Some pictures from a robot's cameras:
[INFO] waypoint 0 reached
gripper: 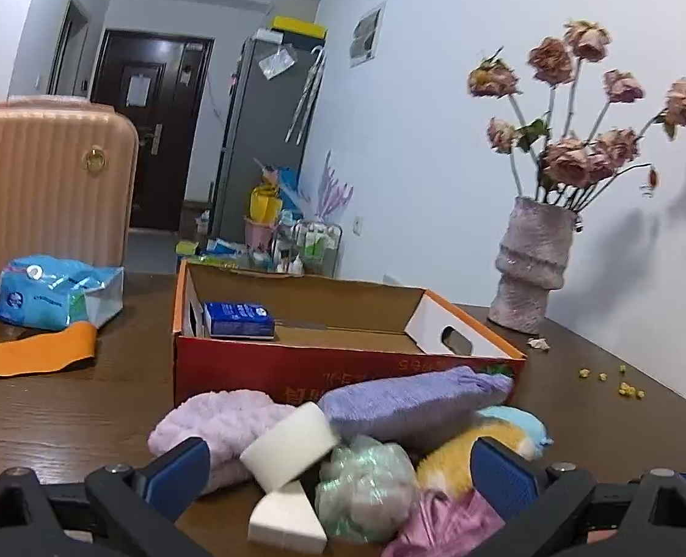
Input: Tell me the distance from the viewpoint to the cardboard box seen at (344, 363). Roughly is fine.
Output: Around 355 mm.
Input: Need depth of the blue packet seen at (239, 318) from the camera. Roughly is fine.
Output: Around 496 mm.
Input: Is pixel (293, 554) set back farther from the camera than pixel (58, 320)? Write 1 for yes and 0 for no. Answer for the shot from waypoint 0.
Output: 0
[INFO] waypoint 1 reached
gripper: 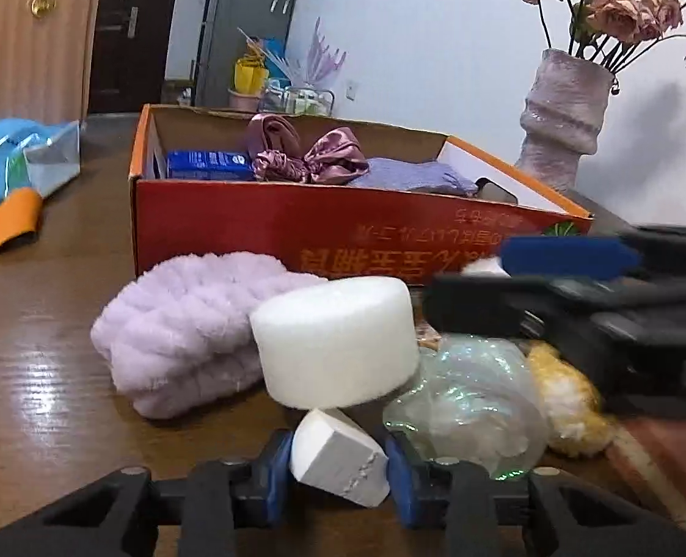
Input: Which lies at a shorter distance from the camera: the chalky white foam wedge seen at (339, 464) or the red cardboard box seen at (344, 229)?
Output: The chalky white foam wedge.
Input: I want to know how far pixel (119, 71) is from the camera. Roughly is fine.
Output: Around 3835 mm.
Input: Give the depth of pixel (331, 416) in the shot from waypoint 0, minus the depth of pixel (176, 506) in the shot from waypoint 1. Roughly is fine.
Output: 173 mm.
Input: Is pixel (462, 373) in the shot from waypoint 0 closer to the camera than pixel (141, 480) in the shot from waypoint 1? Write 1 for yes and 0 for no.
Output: 0
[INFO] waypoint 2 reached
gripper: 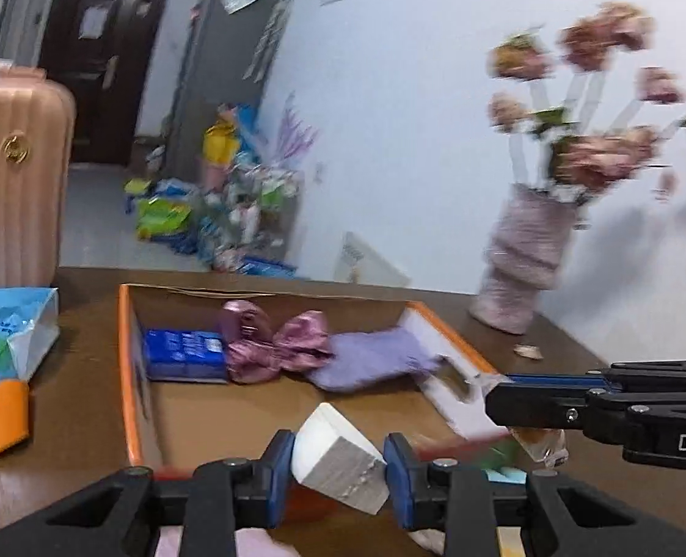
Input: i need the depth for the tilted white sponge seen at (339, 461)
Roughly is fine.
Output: Around 122 mm.
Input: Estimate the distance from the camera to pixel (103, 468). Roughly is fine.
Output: Around 273 mm.
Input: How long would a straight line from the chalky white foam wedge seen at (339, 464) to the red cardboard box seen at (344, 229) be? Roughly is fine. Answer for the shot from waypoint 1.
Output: Around 149 mm.
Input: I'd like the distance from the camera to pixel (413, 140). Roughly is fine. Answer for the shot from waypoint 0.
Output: Around 1747 mm.
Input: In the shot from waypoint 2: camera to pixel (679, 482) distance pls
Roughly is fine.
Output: Around 434 mm.
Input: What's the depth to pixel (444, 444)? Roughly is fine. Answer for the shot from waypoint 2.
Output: Around 303 mm.
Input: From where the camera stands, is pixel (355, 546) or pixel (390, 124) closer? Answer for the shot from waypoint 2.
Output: Pixel (355, 546).
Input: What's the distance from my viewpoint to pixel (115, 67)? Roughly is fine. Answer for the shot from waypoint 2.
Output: Around 3748 mm.
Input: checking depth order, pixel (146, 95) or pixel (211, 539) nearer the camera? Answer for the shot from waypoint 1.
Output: Pixel (211, 539).
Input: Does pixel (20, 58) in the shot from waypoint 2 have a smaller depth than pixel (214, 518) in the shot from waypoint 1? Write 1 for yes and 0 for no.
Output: 0
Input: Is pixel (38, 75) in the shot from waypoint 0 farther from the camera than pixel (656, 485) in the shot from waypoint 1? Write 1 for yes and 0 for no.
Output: 1
